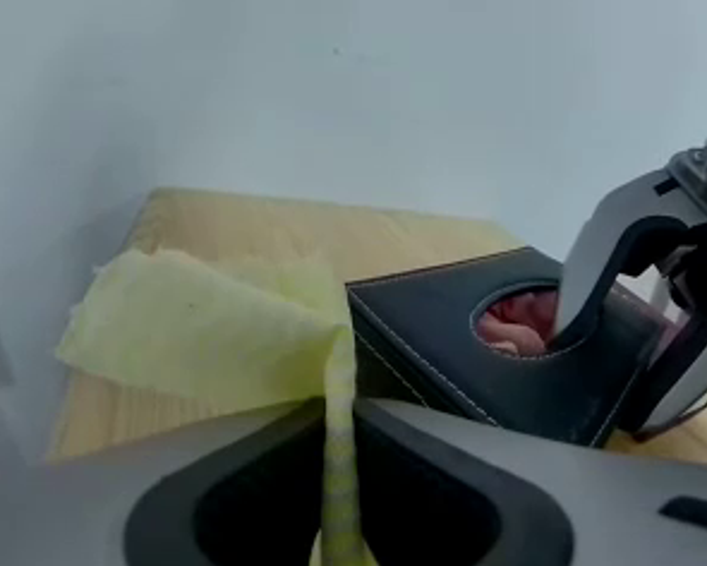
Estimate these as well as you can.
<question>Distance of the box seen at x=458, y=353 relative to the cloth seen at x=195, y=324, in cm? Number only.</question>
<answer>9.9</answer>
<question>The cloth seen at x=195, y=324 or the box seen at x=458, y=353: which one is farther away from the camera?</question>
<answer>box</answer>
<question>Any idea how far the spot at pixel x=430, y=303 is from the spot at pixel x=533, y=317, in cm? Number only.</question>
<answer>7.3</answer>
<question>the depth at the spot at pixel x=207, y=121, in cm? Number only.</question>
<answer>43.9</answer>
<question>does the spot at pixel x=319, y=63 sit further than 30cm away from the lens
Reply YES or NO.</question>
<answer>YES</answer>
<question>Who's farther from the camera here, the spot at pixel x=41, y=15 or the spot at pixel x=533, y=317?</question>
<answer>spot at pixel x=41, y=15</answer>
